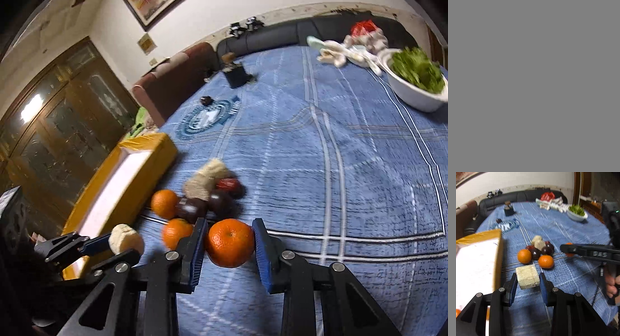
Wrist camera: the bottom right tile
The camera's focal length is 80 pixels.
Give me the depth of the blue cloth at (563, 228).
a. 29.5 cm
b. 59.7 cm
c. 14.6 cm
a. 29.5 cm
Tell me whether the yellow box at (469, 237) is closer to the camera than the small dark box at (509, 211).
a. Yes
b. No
a. Yes
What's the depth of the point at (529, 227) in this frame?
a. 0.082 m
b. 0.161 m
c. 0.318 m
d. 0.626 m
c. 0.318 m
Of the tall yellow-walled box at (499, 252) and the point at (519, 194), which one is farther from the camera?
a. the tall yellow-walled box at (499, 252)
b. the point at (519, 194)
b. the point at (519, 194)
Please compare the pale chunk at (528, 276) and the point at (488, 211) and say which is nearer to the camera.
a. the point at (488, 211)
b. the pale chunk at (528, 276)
b. the pale chunk at (528, 276)
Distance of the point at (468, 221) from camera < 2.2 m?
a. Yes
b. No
a. Yes
